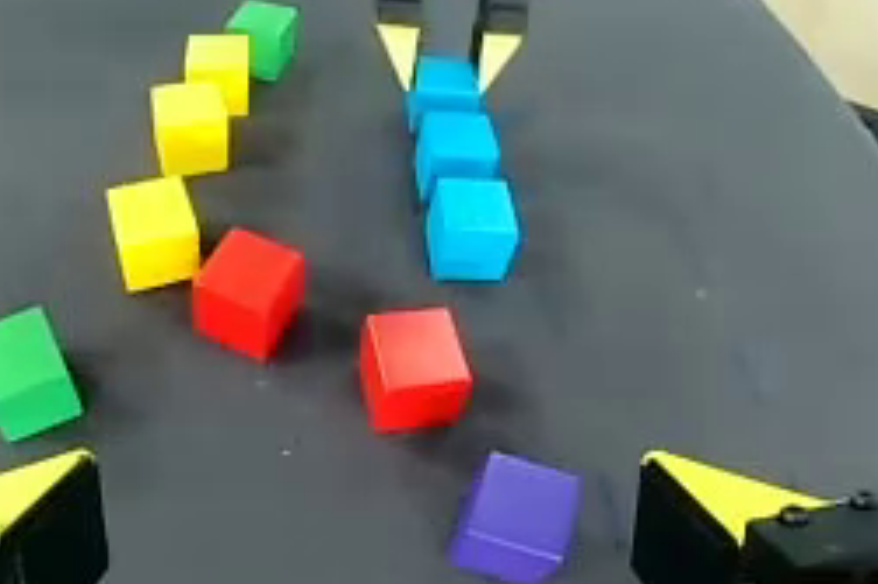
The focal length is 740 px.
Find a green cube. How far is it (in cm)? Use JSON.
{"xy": [29, 389], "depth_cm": 20.6}
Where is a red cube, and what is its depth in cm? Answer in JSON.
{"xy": [418, 379], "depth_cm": 23.2}
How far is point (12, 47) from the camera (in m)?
0.38
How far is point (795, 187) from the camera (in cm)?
38.8
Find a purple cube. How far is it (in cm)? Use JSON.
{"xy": [519, 526], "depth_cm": 19.8}
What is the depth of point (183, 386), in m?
0.25
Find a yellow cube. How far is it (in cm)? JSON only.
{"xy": [152, 215], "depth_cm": 26.5}
